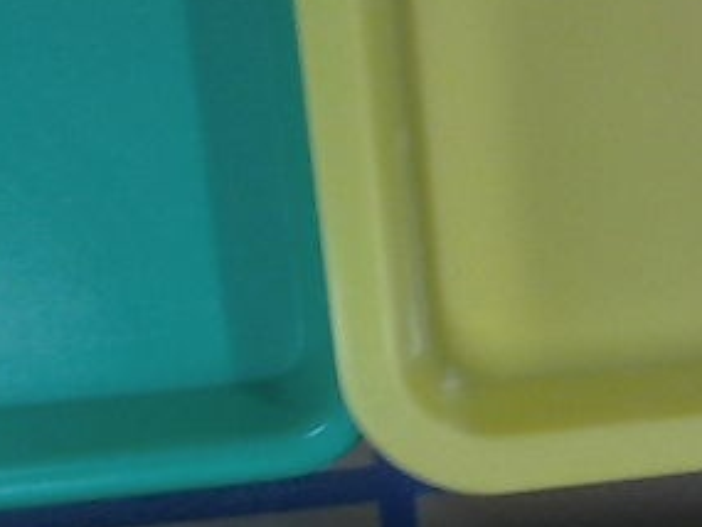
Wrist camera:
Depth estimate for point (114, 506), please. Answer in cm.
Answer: 29.6 cm
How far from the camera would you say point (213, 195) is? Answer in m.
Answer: 0.289 m
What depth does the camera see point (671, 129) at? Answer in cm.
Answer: 29.3 cm
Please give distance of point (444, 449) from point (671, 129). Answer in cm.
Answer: 10.2 cm
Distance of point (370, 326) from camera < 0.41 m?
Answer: yes
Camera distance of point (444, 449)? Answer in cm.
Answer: 26.8 cm
